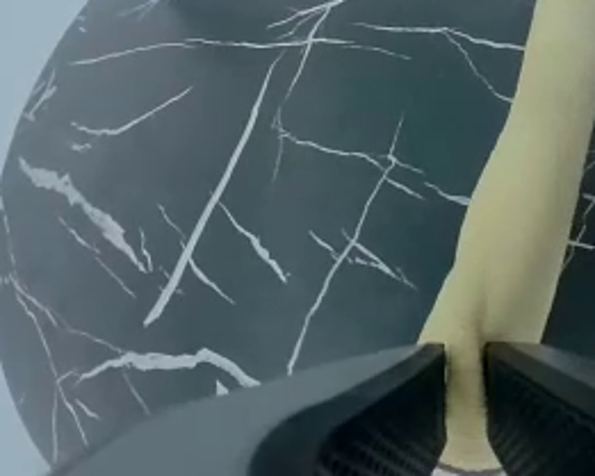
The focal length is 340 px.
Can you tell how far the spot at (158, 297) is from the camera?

223 millimeters

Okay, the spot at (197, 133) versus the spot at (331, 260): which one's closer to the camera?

the spot at (331, 260)

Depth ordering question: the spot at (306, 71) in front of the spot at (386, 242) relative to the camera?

no

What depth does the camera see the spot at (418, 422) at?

93 millimeters

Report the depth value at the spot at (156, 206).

243 millimeters

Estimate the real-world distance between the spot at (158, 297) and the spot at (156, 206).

59 millimeters

